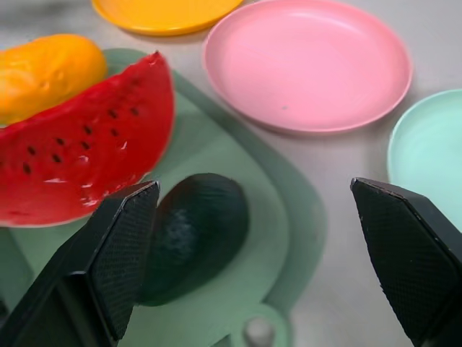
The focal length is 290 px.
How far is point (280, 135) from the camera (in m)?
0.247
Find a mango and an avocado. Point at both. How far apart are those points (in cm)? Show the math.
Mango: pixel (45, 71), depth ≈ 21.9 cm
Avocado: pixel (203, 220), depth ≈ 15.5 cm
Gap in the image plane ≈ 16.5 cm
Depth gap = 21.9 - 15.5 = 6.4 cm
Distance = √(gap in the image plane² + depth gap²) = √(16.5² + 6.4²) = 17.7 cm
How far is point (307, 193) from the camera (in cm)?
21.9
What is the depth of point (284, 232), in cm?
20.3
